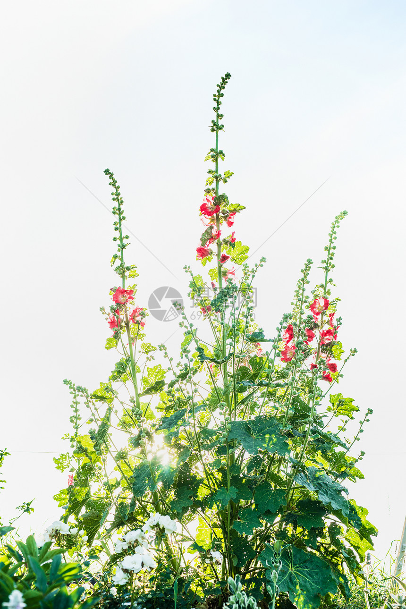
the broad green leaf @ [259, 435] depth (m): 1.44
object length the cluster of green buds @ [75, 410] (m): 0.27
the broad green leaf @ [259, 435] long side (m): 0.19
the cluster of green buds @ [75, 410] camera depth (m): 1.76
